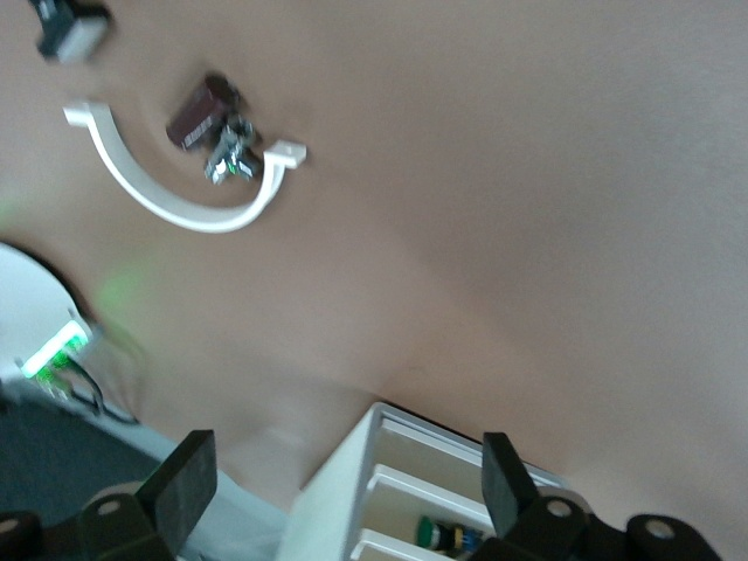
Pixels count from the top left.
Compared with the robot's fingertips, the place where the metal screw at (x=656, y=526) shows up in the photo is lower.
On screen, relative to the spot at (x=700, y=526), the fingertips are higher.
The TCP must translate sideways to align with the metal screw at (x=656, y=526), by 70 millimeters to the right.
